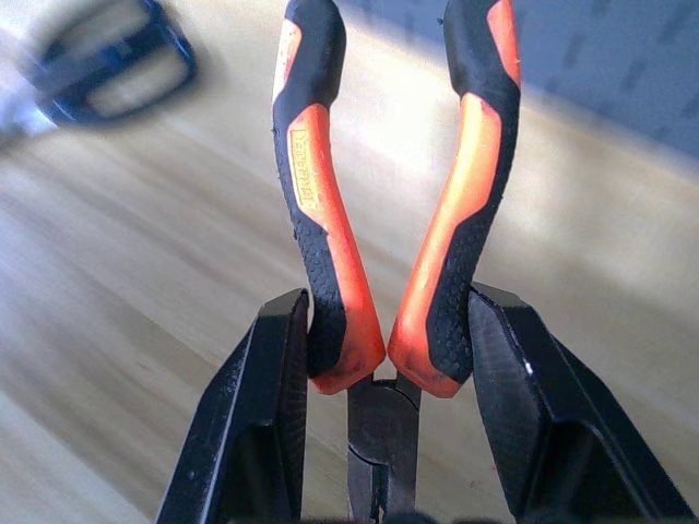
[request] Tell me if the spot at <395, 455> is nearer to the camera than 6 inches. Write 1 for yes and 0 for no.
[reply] 1
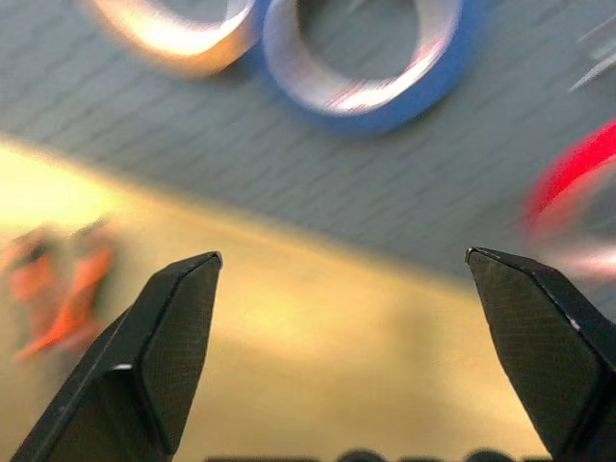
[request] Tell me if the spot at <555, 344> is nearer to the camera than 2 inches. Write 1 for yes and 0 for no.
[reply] 0
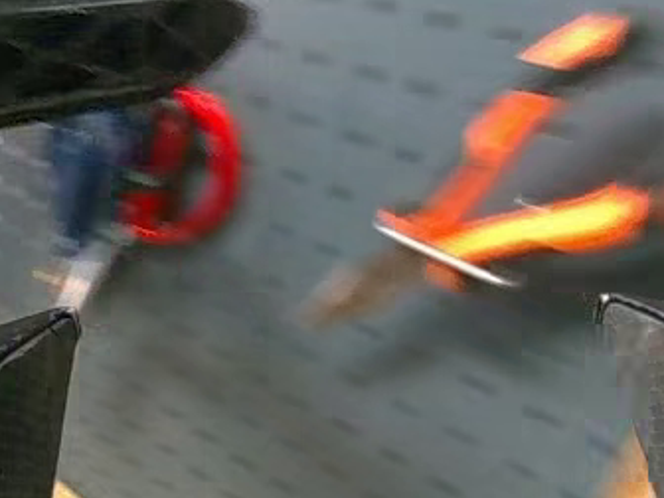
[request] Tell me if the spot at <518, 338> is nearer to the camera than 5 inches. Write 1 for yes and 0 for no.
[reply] 0
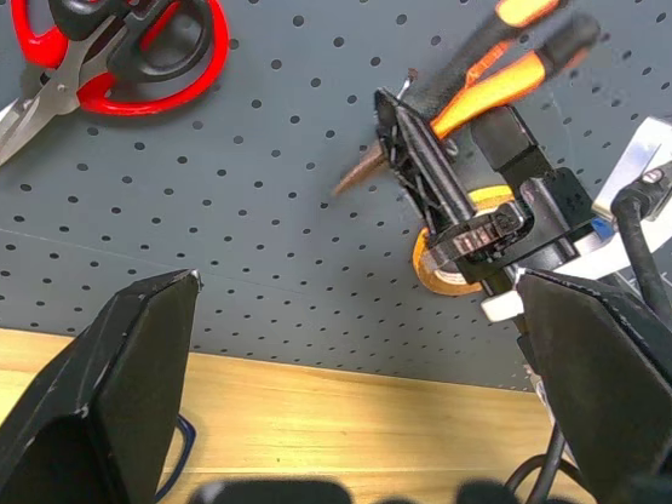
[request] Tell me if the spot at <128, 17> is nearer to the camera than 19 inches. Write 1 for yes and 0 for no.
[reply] 1
